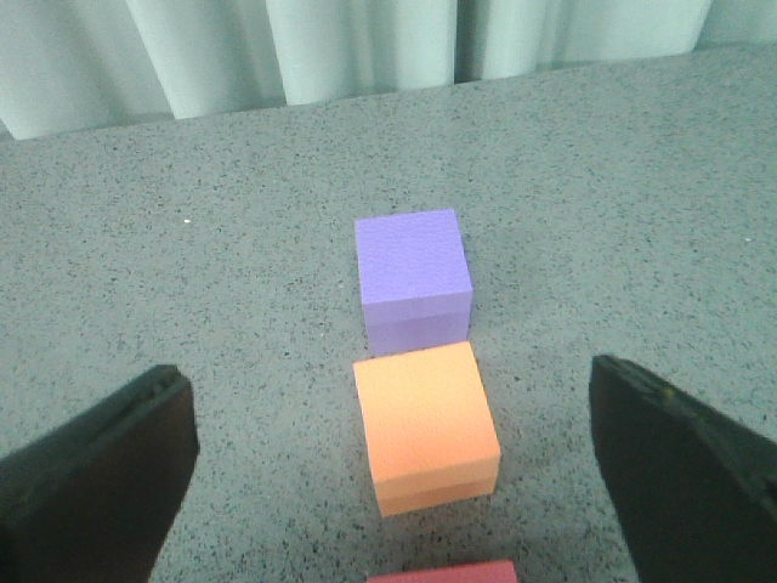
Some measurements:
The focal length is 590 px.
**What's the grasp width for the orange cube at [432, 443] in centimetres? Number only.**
5.9

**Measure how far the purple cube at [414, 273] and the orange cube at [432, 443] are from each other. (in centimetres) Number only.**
9.5

